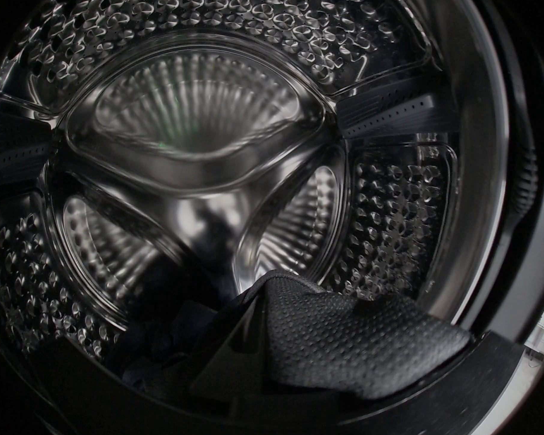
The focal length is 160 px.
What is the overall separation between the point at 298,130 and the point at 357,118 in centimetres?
8.5

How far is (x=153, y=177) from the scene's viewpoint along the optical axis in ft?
0.45

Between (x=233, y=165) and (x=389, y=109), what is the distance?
0.621 ft

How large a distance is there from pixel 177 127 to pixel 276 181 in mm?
134

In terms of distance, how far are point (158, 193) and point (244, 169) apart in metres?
0.10

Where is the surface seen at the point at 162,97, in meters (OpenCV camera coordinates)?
(-0.131, -0.142, 0.131)

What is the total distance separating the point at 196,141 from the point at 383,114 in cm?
21.7

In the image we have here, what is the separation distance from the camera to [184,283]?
0.17 meters

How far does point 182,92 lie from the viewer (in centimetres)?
13.9

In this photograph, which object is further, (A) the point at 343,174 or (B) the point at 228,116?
(A) the point at 343,174

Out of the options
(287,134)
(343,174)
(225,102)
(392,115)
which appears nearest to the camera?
(392,115)

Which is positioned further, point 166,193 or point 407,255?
point 407,255

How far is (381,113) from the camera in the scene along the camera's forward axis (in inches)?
5.38

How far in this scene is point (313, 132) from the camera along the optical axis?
219 mm

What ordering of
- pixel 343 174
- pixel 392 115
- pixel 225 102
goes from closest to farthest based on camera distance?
pixel 392 115 < pixel 225 102 < pixel 343 174

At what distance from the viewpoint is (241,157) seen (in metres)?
0.17

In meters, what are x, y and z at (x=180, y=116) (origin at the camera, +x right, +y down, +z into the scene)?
(-0.106, -0.116, 0.143)

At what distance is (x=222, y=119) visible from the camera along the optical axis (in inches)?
6.33

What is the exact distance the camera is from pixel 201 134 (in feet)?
0.50

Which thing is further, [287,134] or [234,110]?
[287,134]

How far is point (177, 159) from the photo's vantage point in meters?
0.14

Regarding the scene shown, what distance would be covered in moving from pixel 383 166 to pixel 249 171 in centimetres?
20.7

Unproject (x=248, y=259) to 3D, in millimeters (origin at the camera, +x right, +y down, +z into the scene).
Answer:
(-31, 56, 199)
